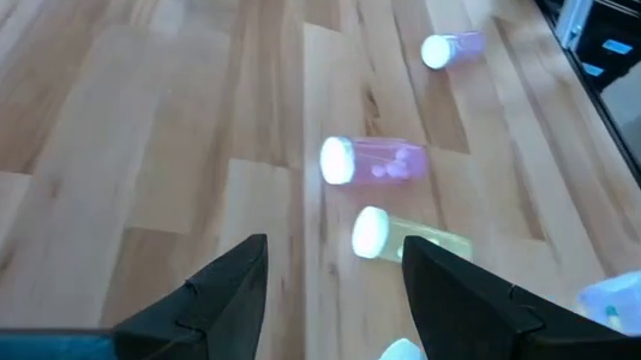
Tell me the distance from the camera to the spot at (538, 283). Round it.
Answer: 24 cm
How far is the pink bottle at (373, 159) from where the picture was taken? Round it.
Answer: 22 cm
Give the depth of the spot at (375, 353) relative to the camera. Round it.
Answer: 18 cm
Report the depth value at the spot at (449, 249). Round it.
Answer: 21 cm
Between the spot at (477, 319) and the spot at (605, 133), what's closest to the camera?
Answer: the spot at (477, 319)
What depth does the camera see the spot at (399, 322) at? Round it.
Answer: 19 cm
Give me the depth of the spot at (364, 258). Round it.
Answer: 21 cm
